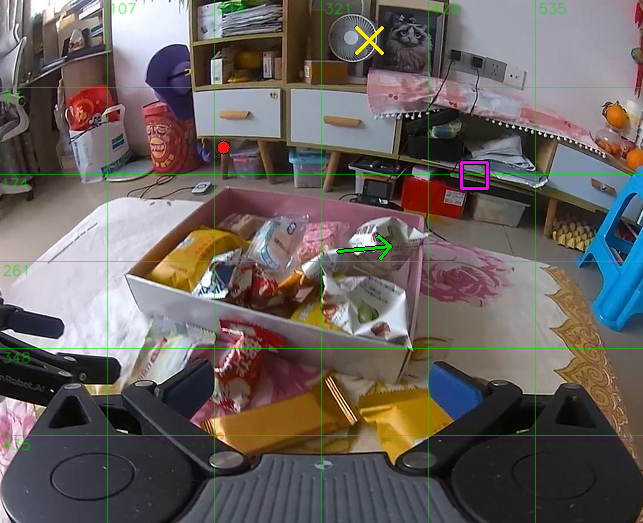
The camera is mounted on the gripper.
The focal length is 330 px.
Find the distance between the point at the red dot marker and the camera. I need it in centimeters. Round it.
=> 123 cm
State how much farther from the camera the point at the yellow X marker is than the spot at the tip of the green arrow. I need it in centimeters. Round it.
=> 63 cm
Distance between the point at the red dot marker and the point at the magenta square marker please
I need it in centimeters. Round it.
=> 95 cm
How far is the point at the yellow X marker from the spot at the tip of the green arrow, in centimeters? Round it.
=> 98 cm
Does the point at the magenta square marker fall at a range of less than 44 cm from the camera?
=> no
